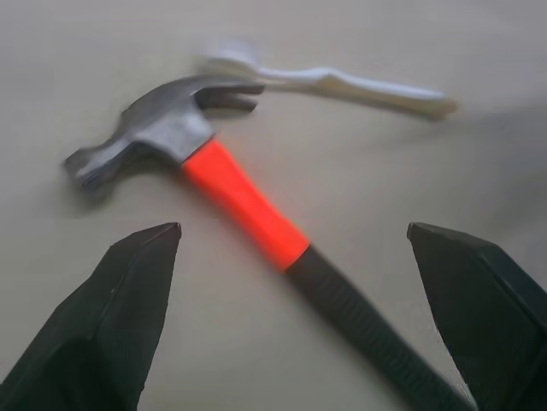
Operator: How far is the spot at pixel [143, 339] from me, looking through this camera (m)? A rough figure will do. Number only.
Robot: 0.07
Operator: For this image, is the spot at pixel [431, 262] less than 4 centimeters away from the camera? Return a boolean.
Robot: False
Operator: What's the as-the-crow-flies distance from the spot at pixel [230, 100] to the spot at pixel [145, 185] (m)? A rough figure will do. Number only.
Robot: 0.06
